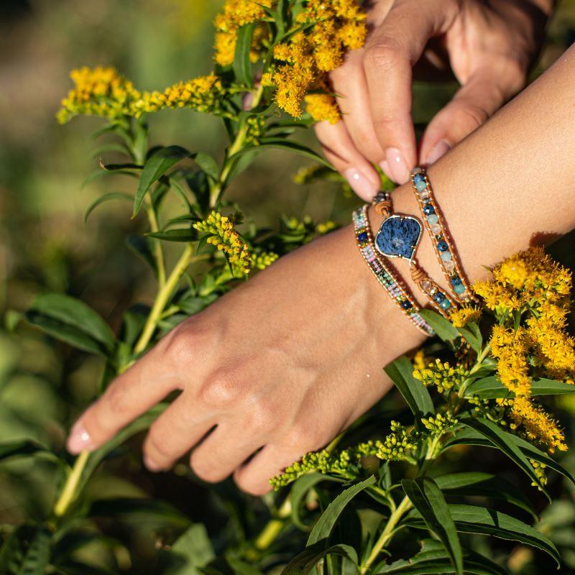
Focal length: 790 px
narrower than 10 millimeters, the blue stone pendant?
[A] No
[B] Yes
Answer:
[A]
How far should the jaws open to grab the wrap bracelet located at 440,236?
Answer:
8 millimeters.
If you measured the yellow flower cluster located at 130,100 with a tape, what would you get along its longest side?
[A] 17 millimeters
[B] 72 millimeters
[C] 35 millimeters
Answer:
[B]
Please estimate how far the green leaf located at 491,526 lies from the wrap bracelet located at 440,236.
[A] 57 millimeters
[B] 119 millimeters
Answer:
[B]
